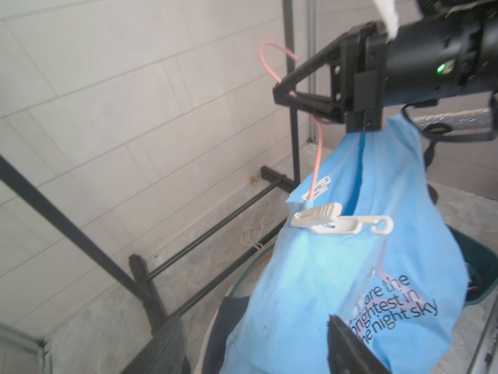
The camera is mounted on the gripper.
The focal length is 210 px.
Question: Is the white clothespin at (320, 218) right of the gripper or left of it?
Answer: Right

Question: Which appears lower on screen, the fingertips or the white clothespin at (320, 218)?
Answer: The fingertips

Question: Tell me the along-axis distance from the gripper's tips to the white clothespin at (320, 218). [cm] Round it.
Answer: Approximately 10 cm

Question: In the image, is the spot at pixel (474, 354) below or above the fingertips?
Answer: Below

